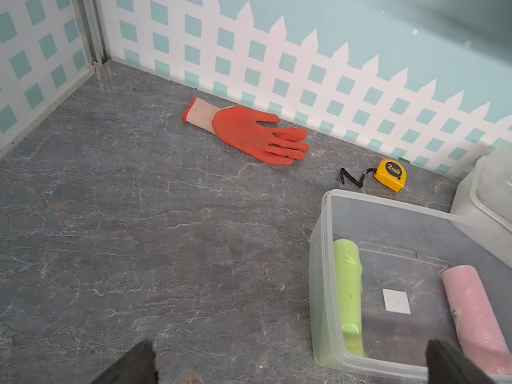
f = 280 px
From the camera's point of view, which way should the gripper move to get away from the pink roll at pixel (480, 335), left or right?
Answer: Left
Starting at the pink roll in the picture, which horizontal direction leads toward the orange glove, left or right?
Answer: Left
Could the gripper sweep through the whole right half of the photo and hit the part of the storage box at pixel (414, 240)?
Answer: Yes
